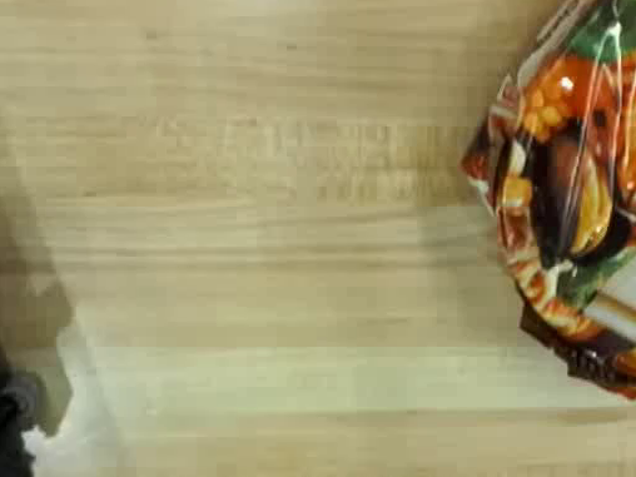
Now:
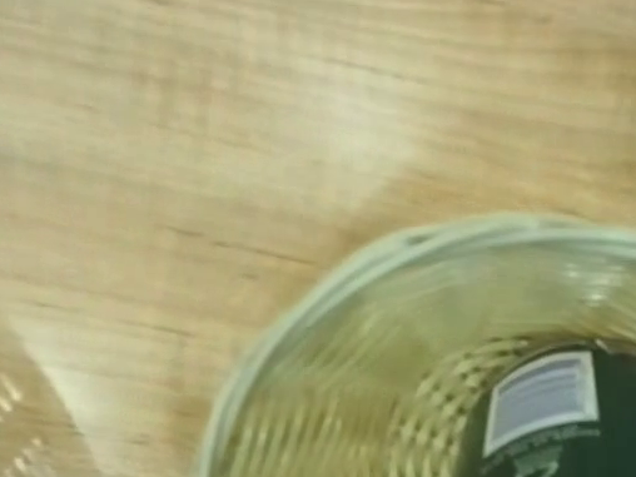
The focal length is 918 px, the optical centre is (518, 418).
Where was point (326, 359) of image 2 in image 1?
out of view
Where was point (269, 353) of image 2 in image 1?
out of view
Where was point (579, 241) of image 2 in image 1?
out of view
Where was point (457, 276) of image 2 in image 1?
out of view
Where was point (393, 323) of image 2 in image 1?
out of view
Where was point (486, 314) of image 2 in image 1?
out of view
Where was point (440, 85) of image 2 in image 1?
out of view
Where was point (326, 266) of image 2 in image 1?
out of view
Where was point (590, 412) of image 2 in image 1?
out of view
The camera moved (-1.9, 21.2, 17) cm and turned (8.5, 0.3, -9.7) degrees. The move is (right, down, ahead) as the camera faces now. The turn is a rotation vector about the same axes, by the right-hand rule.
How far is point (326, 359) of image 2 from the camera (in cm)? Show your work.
In image 1: out of view, so can't triangulate
Depth by eye ≈ 19.5 cm
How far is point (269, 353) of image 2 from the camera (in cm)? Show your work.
In image 1: out of view, so can't triangulate
Depth by eye ≈ 17.8 cm
